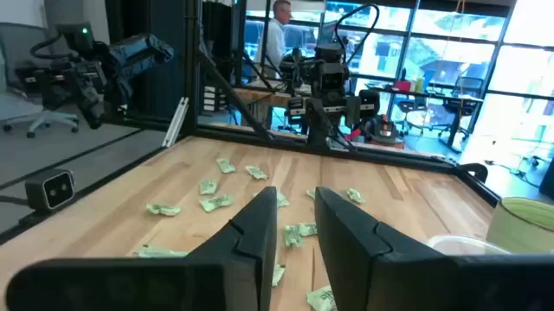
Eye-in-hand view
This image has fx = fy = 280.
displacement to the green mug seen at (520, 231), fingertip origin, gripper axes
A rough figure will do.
Right 26 centimeters, down 13 centimeters, forward 16 centimeters
